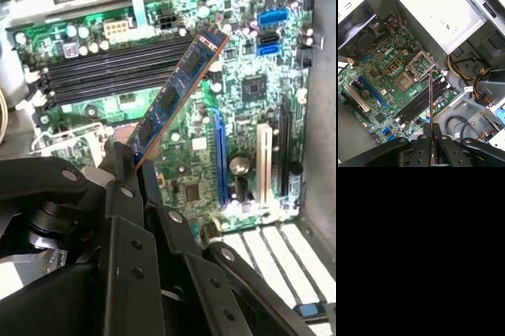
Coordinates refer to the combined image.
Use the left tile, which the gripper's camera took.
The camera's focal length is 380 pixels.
in the picture how much farther away pixel (x=298, y=100) is than the ram seen at (x=176, y=94)
Give it in mm. Leave out the unit.
=> 216
Find the depth of pixel (x=114, y=226). Give it in mm. Leave out the unit.
=> 96
If I drew a straight line from the ram seen at (x=176, y=94) to pixel (x=282, y=127), how long would it be (mm)? Leave out the unit.
=> 248
Depth estimate for pixel (x=236, y=15), please. Give it in mm. Leave out the unit.
=> 325
What's the distance to pixel (x=23, y=46) from the camera position (mm)? Leave out the unit.
=> 308
From this vantage point, how far off is pixel (x=60, y=113) (mm)? Leave out the unit.
=> 339
